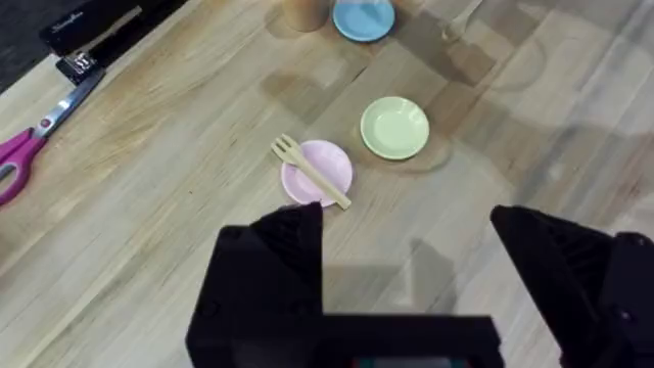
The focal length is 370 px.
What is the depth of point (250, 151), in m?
0.432
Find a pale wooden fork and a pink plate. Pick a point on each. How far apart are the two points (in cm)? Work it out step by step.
Pale wooden fork: at (287, 149), depth ≈ 41.7 cm
Pink plate: at (325, 154), depth ≈ 42.5 cm
Offset across the image ≈ 4.3 cm
Depth offset = 42.5 - 41.7 = 0.8 cm
Straight-line distance = sqrt(offset across the image^2 + depth offset^2) = sqrt(4.3^2 + 0.8^2) = 4.4 cm
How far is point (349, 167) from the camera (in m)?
0.418
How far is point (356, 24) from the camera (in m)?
0.479
